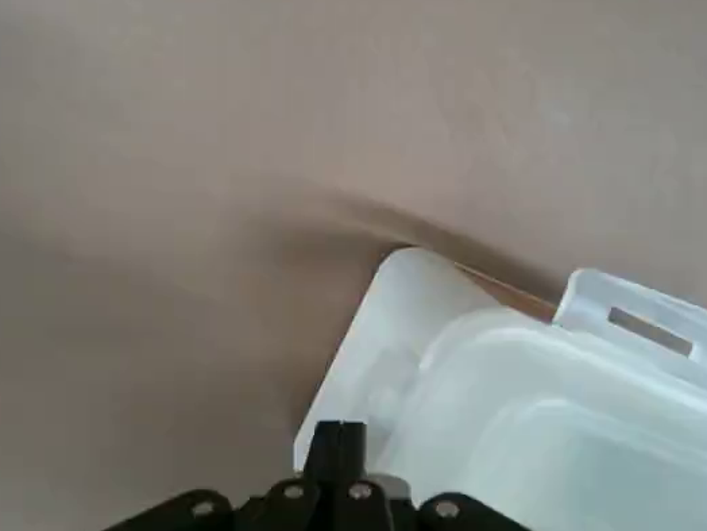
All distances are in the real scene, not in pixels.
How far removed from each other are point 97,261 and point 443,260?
157 mm

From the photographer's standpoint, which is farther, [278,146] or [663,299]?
[278,146]

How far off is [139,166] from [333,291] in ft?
0.338

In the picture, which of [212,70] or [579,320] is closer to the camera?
[579,320]

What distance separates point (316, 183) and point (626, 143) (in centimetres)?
15.7

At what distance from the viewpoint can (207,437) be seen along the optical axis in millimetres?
271

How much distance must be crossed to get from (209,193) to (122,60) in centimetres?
6.2

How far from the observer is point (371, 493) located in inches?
4.16

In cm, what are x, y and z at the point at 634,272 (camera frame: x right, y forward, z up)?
(15.5, 28.2, -0.4)

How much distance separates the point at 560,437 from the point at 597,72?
18.6 cm

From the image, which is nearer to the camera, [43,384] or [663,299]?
[663,299]

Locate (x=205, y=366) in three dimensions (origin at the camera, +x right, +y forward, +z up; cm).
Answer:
(-7.3, 26.0, -5.0)

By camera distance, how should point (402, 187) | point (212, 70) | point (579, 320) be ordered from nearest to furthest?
point (579, 320) → point (212, 70) → point (402, 187)

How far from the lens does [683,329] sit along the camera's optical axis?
0.161 m

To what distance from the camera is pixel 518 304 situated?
0.244 metres

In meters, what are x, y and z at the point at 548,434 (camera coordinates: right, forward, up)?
(0.051, 0.134, -0.044)

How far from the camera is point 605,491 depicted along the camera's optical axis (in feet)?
0.467

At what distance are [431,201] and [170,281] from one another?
12.8 cm

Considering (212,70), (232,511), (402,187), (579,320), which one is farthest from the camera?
(402,187)

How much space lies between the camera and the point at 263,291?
0.252 metres

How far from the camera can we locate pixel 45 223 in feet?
0.749

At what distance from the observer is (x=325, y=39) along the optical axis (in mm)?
223

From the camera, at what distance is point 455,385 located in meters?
0.146
